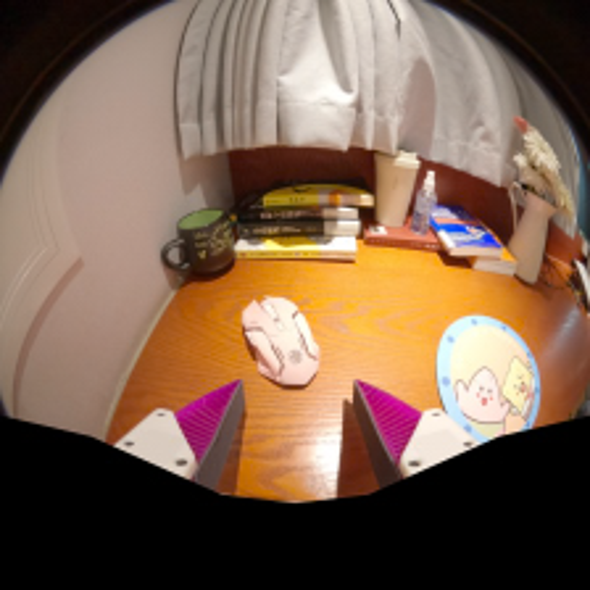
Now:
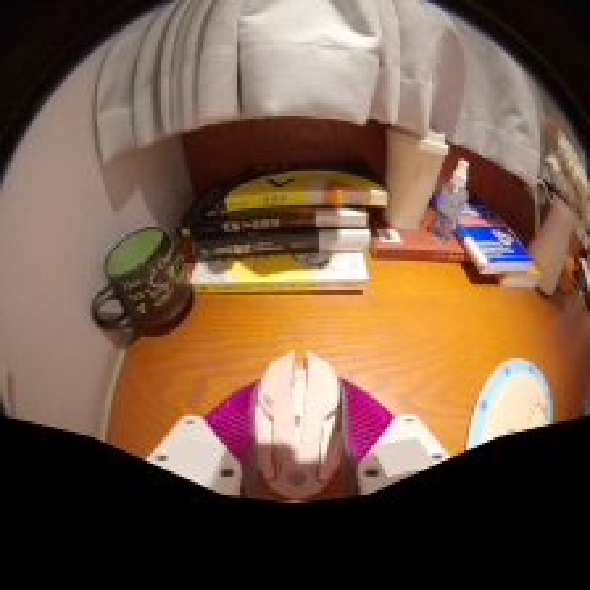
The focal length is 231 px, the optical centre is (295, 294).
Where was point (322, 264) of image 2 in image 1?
[326, 242]
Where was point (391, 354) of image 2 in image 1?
[370, 296]
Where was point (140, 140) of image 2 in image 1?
[206, 150]
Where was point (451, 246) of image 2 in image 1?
[428, 237]
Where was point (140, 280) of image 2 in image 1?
[206, 234]
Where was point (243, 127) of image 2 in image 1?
[276, 153]
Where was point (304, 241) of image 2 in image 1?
[314, 226]
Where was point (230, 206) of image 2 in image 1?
[266, 202]
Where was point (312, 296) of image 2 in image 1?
[318, 263]
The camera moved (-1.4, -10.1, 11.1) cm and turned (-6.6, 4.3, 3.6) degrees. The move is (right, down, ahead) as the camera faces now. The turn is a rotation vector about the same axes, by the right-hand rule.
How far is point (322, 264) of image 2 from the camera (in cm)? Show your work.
Match in image 1: (326, 242)
Lens distortion: small
Without the rotation = (326, 242) rotated by (6.6, -4.3, -3.6) degrees = (305, 212)
Disparity in y = 212 - 264 = -52 px
Pixels from centre = 212 - 294 = -82 px
Depth = (focal length * move down - pixels from centre * move ahead) / disparity = (231 * (-10.1) - (-82) * 11.1) / (-52) = (-2333.1 - (-910.2)) / (-52) = -1422.9 / (-52) = 27.4 cm
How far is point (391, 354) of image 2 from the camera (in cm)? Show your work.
Match in image 1: (370, 296)
Lens distortion: too large to triangulate
Depth ≈ 21.5 cm
